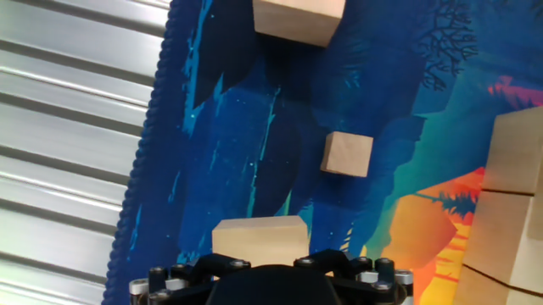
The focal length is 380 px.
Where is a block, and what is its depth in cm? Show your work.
Pixel: (266, 241)
Edge pixels: (212, 243), (308, 239)
Size in pixels = √((308 − 212)² + (243 − 239)²) = 96 px
True size ≈ 6.0 cm
Distance = focal length × true size ÷ size in pixels = 380 × 6.0 ÷ 96 = 23.8 cm
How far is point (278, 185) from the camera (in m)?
0.302
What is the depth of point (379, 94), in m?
0.307
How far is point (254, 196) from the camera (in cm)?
30.2
